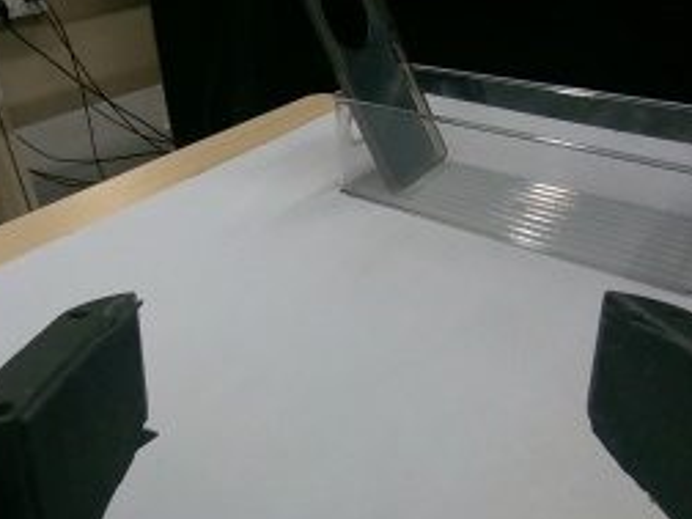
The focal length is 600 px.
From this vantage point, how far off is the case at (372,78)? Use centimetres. 43.0
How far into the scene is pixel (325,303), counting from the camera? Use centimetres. 33.6
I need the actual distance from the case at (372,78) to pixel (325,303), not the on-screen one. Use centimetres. 18.3
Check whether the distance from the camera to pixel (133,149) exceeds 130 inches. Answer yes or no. No
